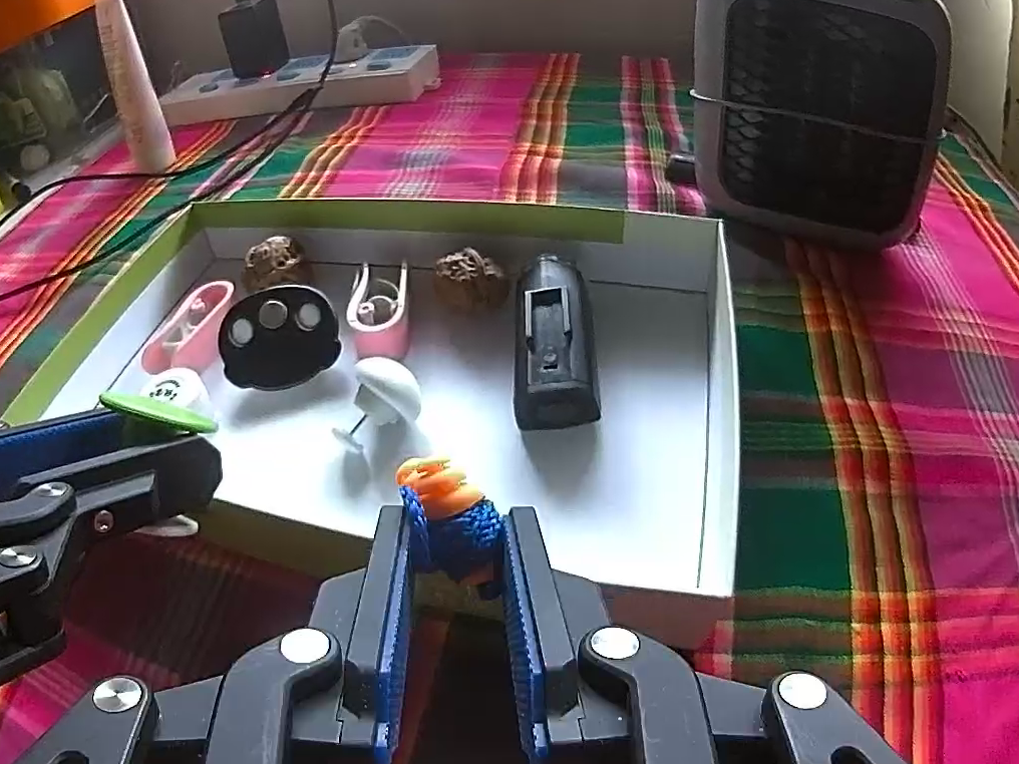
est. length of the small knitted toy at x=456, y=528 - 2.4 cm
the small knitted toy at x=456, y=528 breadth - 1.7 cm
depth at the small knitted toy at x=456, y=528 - 11.2 cm
